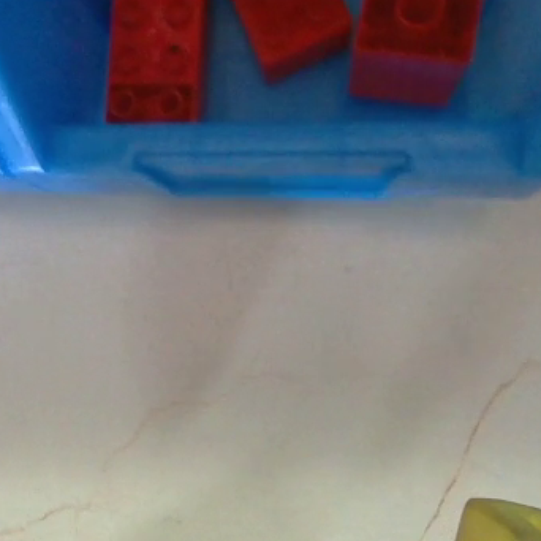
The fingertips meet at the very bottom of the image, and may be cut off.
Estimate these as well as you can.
### How much lateral travel brings the tool tip in line with the translucent blue rectangular plastic bin at pixel <264, 166>? A rough figure will do. Use a full sentence.
The lateral shift required before the jaws line up with the translucent blue rectangular plastic bin at pixel <264, 166> is 0.02 meters right.

### Determine the axial distance between the fingertips and the translucent blue rectangular plastic bin at pixel <264, 166>. A rough figure will do. Use a full sentence.
The axial distance from the jaws to the translucent blue rectangular plastic bin at pixel <264, 166> is 0.10 meters.

### Measure how far the translucent blue rectangular plastic bin at pixel <264, 166> sits above or below the gripper's centerline in the wrist view. A rough figure will do. Use a full sentence.
To bring the jaws onto the translucent blue rectangular plastic bin at pixel <264, 166> vertically in the wrist view, the gripper should travel 0.03 meters up.

